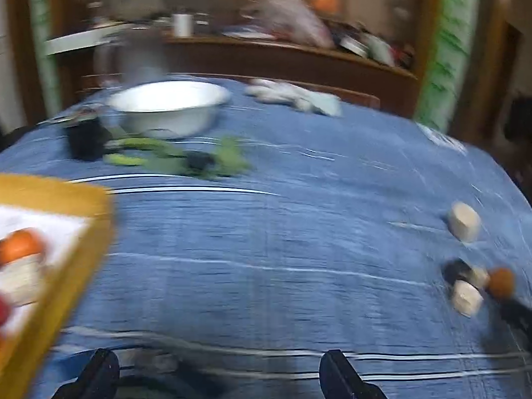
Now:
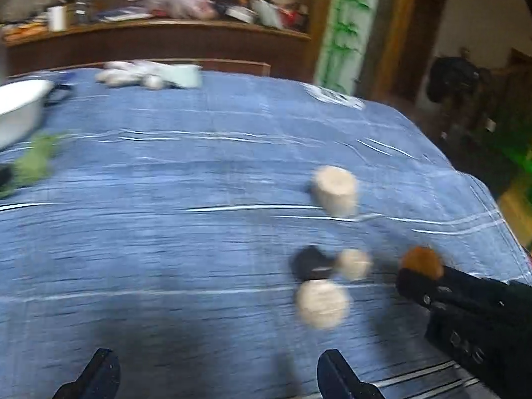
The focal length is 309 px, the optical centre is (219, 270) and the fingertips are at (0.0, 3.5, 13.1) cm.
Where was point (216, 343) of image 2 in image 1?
[409, 314]
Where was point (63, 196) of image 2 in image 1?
[273, 190]
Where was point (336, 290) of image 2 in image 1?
[474, 289]
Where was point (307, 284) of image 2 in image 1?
[458, 282]
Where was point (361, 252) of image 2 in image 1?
[481, 269]
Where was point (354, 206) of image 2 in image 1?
[473, 234]
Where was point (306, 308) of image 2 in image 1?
[459, 297]
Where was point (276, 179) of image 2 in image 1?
[421, 207]
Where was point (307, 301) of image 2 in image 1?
[460, 293]
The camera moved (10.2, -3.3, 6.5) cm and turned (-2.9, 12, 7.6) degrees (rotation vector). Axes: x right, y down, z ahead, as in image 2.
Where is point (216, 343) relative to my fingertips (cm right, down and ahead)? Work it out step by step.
In image 1: (409, 314)
Lens distortion: too large to triangulate
Estimated depth ≈ 16.0 cm
Right of the camera = (x - centre x) * depth / focal length = (216 - 219) * 16.0 / 309 = -0.2 cm
Down from the camera = (y - centre y) * depth / focal length = (343 - 270) * 16.0 / 309 = 3.8 cm
From the fingertips = (right, down, depth) - fingertips = (-0.2, 3.8, 16.0) - (0.0, 3.5, 13.1) = (-0.2, 0.3, 2.9) cm
Would the fingertips close on that exact spot? no
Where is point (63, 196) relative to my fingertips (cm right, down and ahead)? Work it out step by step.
In image 1: (273, 190)
Lens distortion: too large to triangulate
Estimated depth ≈ 21.9 cm
Right of the camera ≈ -12.5 cm
Down from the camera ≈ -5.9 cm
From the fingertips = (right, down, depth) - fingertips = (-12.5, -5.9, 21.9) - (0.0, 3.5, 13.1) = (-12.5, -9.4, 8.8) cm
Would the fingertips close on that exact spot? no
